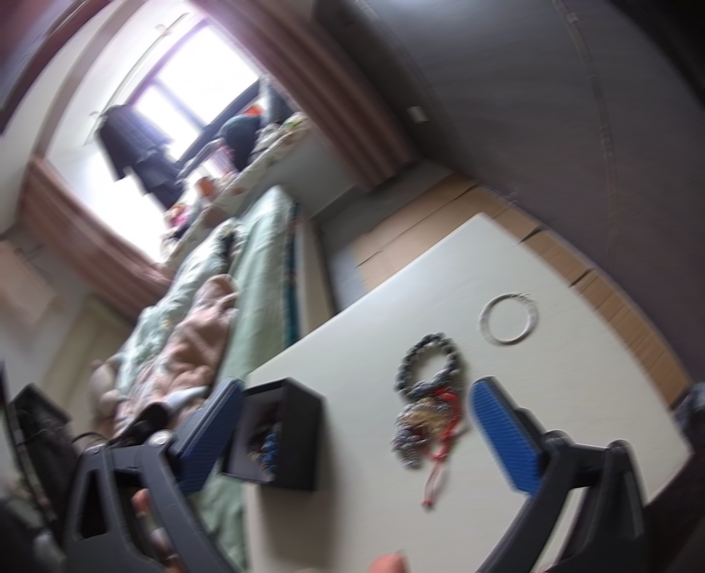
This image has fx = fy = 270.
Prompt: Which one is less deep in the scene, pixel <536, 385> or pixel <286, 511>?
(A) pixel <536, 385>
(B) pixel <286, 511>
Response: A

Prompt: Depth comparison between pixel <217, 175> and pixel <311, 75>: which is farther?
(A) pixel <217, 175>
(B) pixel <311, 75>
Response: A

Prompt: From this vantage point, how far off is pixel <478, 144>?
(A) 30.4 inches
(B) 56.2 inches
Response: A

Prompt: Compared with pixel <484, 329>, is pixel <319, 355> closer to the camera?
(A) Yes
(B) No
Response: B

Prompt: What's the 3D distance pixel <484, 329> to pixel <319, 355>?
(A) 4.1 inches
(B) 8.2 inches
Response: B

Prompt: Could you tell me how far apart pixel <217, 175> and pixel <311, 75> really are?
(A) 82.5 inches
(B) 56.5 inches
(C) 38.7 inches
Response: B

